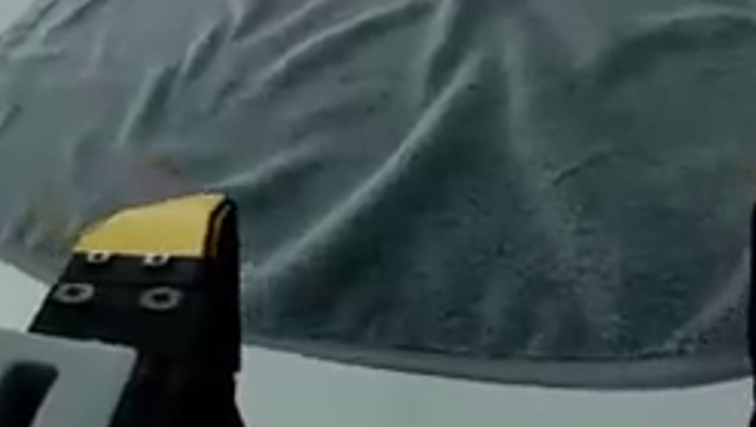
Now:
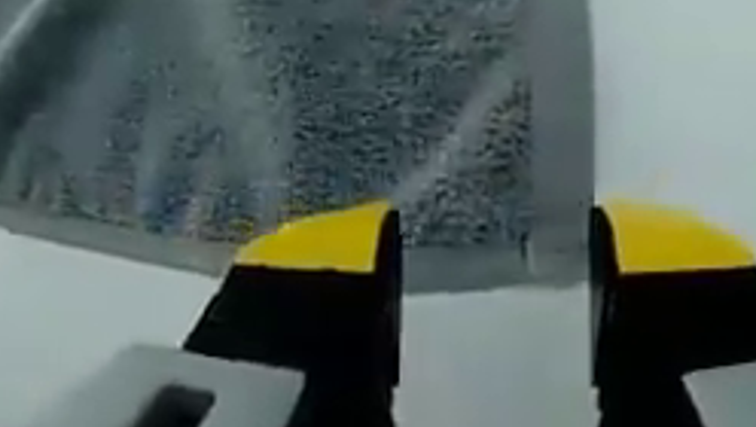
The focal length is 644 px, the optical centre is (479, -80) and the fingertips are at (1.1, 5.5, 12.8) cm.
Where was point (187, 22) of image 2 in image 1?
[520, 209]
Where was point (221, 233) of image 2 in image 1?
[564, 354]
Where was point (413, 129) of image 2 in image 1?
[709, 278]
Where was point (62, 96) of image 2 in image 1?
[396, 259]
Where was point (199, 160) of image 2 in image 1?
[538, 305]
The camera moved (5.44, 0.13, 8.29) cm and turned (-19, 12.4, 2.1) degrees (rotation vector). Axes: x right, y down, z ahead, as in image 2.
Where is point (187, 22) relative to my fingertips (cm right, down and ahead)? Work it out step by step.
In image 1: (520, 209)
Lens distortion: too large to triangulate
Depth ≈ 18.4 cm
Right of the camera ≈ -9.1 cm
Down from the camera ≈ 3.2 cm
Offset = (right, down, depth) - fingertips = (-9.1, 3.2, 18.4) - (1.1, 5.5, 12.8) = (-10.2, -2.3, 5.6) cm
If I closed now, would that point be between the fingertips? no
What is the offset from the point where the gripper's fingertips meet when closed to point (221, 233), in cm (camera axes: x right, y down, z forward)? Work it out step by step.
In image 1: (564, 354)
Lens distortion: too large to triangulate
Depth ≈ 14.2 cm
Right of the camera ≈ -6.7 cm
Down from the camera ≈ 8.1 cm
Offset = (right, down, depth) - fingertips = (-6.7, 8.1, 14.2) - (1.1, 5.5, 12.8) = (-7.8, 2.6, 1.4) cm
If I closed now, would that point be between the fingertips? no
